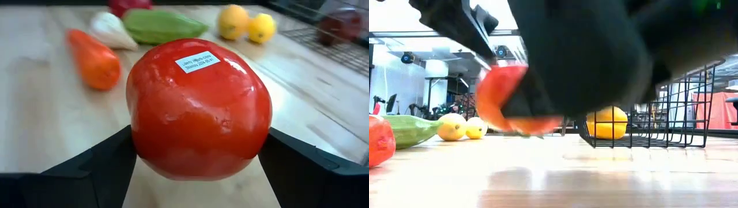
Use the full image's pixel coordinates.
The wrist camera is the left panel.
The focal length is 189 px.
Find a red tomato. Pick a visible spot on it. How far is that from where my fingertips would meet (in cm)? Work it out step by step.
Where the fingertips would meet: at (202, 134), depth ≈ 10.9 cm
Red tomato: at (198, 107), depth ≈ 7.6 cm
Ahead = object depth - fingertip depth = 7.6 - 10.9 = -3.3 cm
Right of the fingertips ≈ -0.5 cm
Down from the fingertips ≈ -1.7 cm
Straight-line distance = √(ahead² + right² + down²) = √((-3.3)² + (-0.5)² + (-1.7)²) = 3.7 cm
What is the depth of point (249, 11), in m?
0.561
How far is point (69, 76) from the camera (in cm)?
21.3
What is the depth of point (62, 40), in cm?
27.2
